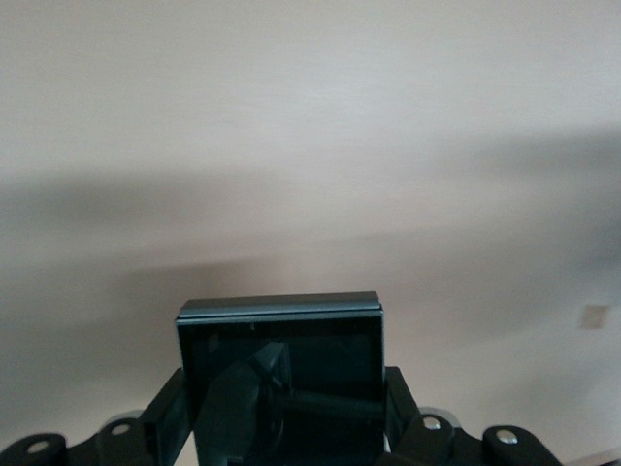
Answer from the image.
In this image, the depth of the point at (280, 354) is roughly 0.129 metres.
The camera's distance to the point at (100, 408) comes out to 0.243 metres.
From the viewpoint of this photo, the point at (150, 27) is 0.204 metres away.
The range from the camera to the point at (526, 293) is 0.317 metres.
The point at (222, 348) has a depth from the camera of 0.129 metres.
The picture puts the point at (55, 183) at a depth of 0.209 metres.
